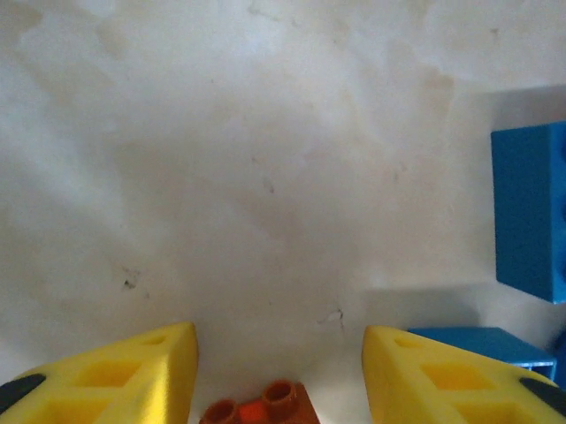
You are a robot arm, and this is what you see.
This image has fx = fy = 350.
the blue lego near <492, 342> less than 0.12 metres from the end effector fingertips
yes
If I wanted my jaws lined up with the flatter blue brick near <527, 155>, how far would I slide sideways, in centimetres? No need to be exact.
right by 7 centimetres
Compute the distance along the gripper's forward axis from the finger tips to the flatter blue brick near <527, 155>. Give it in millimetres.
21 millimetres
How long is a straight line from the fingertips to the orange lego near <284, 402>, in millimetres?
15 millimetres
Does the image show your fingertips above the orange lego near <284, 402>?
yes
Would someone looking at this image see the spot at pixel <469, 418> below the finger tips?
yes
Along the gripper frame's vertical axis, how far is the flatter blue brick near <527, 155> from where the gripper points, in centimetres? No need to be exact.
up by 5 centimetres
